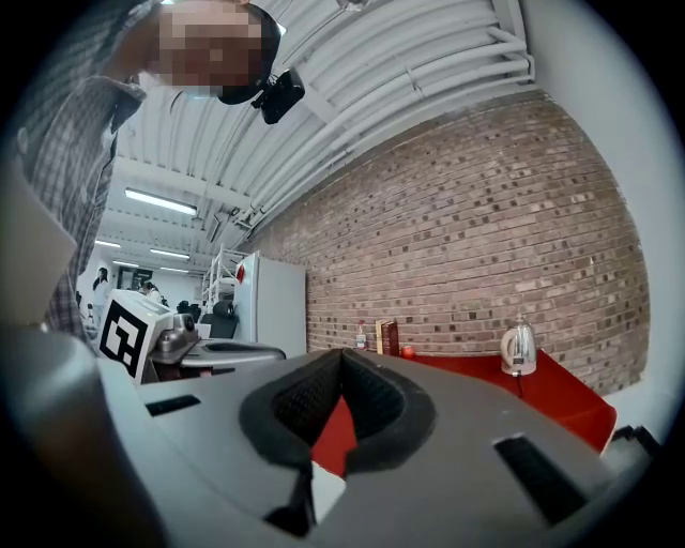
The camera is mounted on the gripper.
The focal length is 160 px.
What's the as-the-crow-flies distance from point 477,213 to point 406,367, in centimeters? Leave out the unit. 109.1
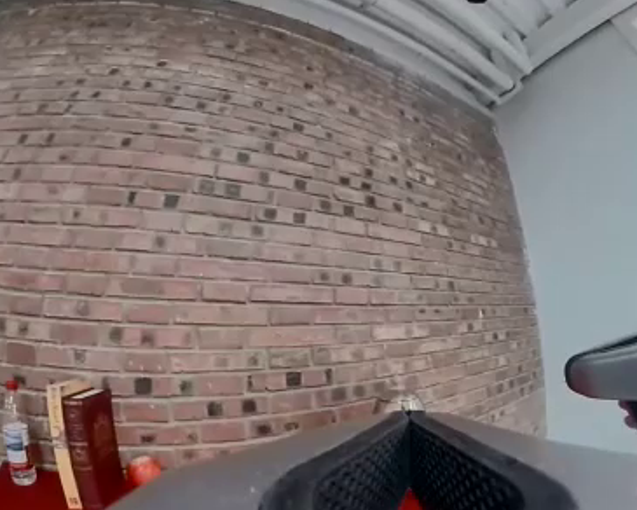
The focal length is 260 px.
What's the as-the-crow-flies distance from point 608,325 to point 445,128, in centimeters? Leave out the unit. 132.3
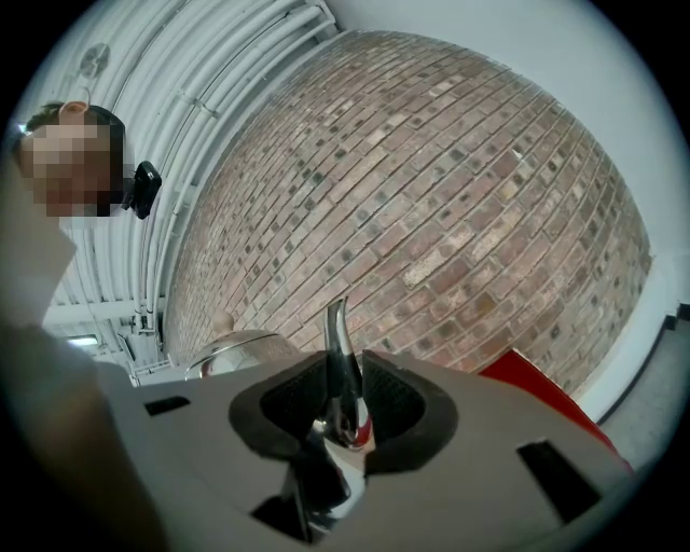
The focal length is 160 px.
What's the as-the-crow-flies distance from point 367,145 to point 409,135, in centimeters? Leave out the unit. 13.9
